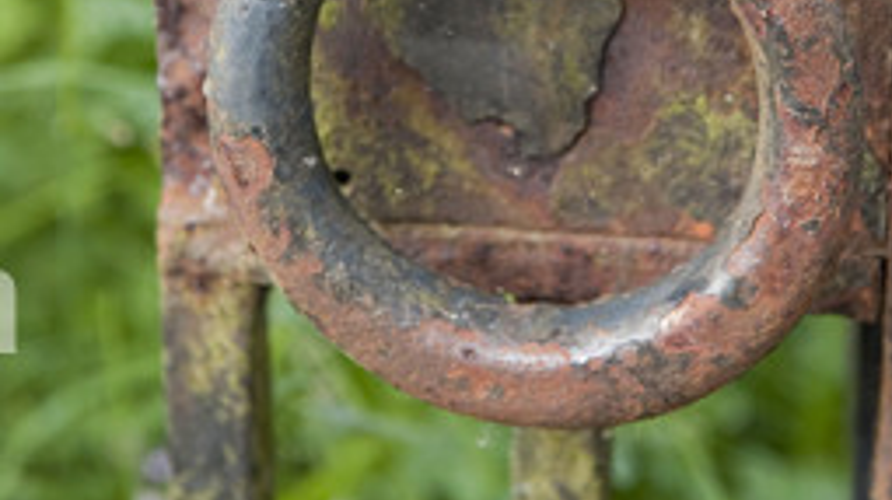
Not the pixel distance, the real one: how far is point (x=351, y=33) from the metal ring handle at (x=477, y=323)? 0.054 metres
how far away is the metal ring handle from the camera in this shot 0.450 metres
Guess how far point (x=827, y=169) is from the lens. 0.435 metres
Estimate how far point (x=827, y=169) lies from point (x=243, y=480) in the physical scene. 0.132 metres
